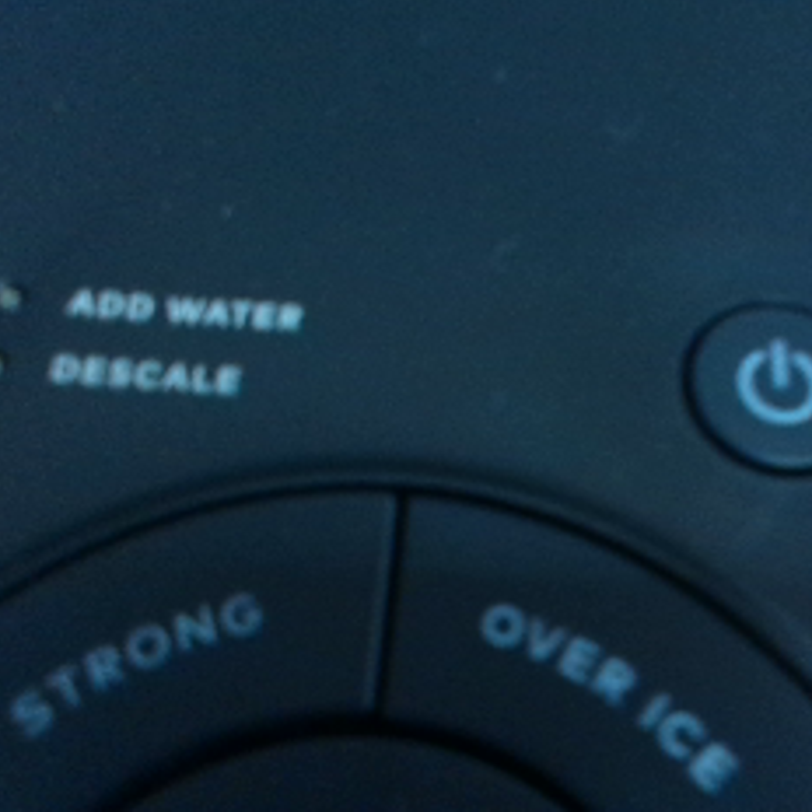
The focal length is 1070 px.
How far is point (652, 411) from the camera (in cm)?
6.8
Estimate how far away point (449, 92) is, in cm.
7.8
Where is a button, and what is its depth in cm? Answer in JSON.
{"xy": [211, 628], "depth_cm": 6.0}
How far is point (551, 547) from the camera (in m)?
0.063
